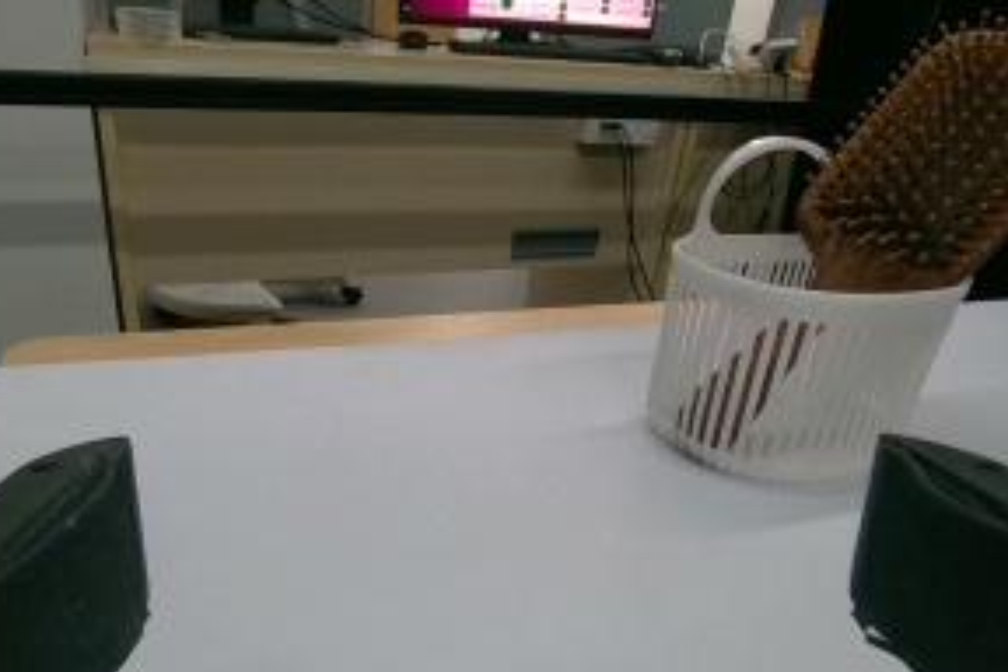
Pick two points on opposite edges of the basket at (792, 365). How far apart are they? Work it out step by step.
True span ≈ 12.5 cm
Edges: (674, 260), (922, 384)
Span in pixels = √((922 − 674)² + (384 − 260)²) = 277 px
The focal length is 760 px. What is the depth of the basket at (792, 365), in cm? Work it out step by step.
Depth = focal length × true span / span in pixels = 760 × 12.5 / 277 = 34.3 cm
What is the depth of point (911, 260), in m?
0.338
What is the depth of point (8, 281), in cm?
129.7
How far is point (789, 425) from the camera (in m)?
0.337
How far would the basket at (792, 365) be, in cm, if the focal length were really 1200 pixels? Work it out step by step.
Depth = focal length × true span / span in pixels = 1200 × 12.5 / 277 = 54.2 cm
